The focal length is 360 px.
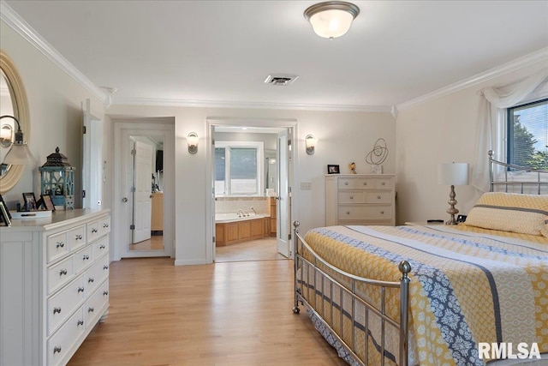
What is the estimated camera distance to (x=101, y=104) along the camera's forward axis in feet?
16.2

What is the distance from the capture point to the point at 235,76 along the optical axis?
4043mm

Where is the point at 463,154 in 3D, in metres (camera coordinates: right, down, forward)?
(2.30, -0.34, 4.30)

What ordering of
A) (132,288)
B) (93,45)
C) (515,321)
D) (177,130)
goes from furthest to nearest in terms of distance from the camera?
(177,130) → (132,288) → (93,45) → (515,321)

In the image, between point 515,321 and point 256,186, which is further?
point 256,186

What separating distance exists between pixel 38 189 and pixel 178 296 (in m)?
1.70

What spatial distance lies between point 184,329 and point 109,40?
2514mm

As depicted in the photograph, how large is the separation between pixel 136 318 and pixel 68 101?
2.31 metres

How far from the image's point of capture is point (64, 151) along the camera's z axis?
3.60 meters

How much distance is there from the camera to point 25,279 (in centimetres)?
187

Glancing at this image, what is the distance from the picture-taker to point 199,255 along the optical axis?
5281 mm

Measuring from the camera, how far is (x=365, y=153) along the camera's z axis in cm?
575

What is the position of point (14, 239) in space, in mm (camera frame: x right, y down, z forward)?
(-1363, 296, 1862)

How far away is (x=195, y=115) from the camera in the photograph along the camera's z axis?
5.29 m

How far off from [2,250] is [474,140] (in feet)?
14.5

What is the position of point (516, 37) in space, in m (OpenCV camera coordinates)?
(2.05, -1.23, 3.00)

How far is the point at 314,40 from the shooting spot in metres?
3.04

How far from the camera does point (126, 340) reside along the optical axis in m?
2.73

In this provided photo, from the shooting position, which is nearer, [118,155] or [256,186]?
[118,155]

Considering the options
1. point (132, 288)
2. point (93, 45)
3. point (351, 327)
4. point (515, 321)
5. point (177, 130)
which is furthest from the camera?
point (177, 130)

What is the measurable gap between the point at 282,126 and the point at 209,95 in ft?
3.98

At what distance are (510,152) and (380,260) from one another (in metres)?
2.73

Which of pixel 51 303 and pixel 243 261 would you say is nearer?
pixel 51 303
